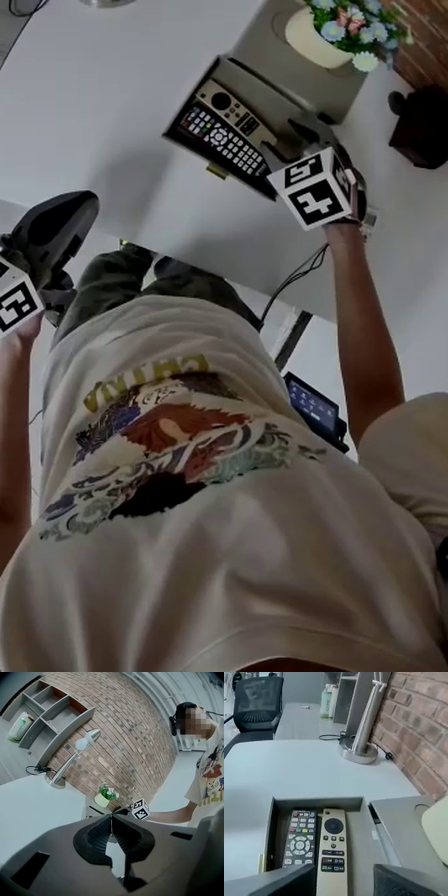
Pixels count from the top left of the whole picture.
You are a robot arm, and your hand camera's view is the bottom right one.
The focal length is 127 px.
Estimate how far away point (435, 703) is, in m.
0.266
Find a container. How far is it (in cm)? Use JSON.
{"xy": [316, 801], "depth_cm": 23.7}
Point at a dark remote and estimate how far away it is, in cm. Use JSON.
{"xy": [298, 840], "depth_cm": 19.1}
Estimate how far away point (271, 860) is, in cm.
16.9
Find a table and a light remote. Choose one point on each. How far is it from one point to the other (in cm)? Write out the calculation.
Table: at (239, 783), depth ≈ 26.4 cm
Light remote: at (333, 860), depth ≈ 18.0 cm
Gap in the image plane ≈ 27.6 cm
Depth gap = 26.4 - 18.0 = 8.4 cm
Straight-line distance = √(gap in the image plane² + depth gap²) = √(27.6² + 8.4²) = 28.8 cm
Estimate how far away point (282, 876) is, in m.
0.067
